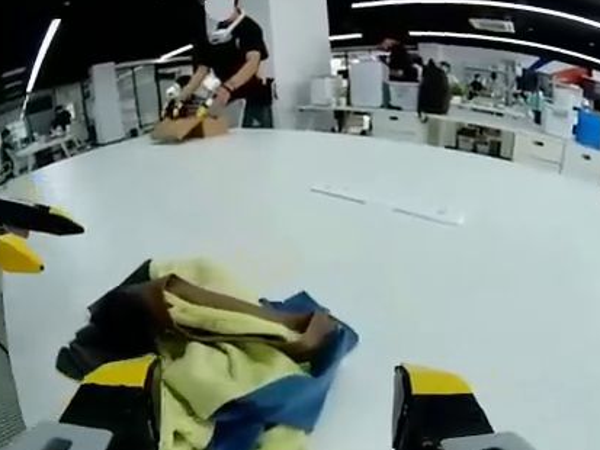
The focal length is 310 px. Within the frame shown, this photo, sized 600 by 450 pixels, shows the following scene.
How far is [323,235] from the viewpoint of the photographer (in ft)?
1.433

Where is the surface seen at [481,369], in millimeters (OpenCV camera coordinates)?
(157, 122, 209)

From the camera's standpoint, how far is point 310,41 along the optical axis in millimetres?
2783

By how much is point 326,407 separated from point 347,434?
0.029 meters

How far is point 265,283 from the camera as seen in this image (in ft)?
1.108

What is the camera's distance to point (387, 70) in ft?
7.495

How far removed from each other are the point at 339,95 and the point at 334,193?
2.238 m

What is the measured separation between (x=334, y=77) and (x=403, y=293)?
2562mm

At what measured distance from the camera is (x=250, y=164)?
32.25 inches

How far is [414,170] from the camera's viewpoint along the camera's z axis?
727mm

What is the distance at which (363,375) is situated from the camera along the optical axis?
0.725 ft

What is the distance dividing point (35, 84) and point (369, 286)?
21.291 feet

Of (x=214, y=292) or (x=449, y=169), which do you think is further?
(x=449, y=169)

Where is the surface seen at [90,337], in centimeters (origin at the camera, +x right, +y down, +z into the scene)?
(-19.4, 10.8, 22.6)

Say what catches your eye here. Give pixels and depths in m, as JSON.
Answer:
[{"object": "garment", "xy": [231, 388], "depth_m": 0.152}, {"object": "cardboard box", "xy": [183, 124], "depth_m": 1.241}, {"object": "person", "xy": [228, 50], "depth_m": 1.442}]

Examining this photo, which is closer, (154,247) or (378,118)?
(154,247)

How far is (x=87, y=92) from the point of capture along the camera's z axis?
4448 mm
